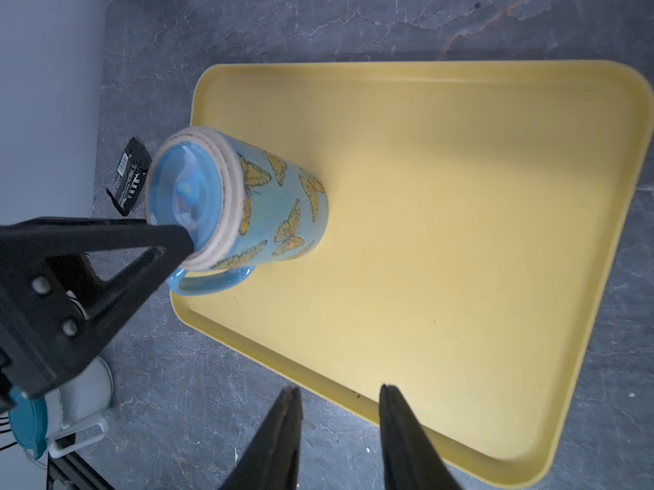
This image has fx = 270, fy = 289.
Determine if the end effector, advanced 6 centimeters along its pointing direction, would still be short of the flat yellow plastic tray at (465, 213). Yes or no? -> yes
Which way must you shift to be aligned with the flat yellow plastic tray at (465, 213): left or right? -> From what I can see, right.
